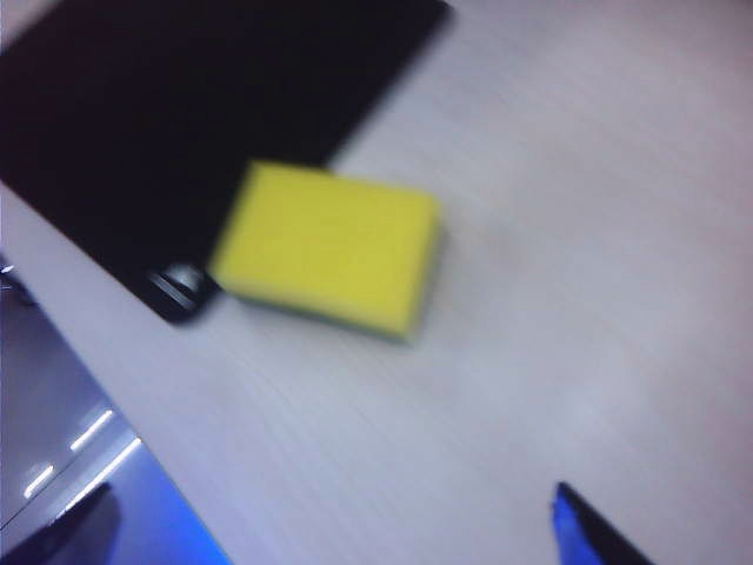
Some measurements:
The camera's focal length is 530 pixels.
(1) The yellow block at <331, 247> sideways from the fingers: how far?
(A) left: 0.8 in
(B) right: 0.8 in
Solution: A
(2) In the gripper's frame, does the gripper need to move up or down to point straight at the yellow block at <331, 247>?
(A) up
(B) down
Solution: B
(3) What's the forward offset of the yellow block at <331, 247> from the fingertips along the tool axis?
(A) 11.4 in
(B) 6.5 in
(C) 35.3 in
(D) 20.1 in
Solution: B
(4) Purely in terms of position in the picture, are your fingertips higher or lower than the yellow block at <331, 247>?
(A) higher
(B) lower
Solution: B
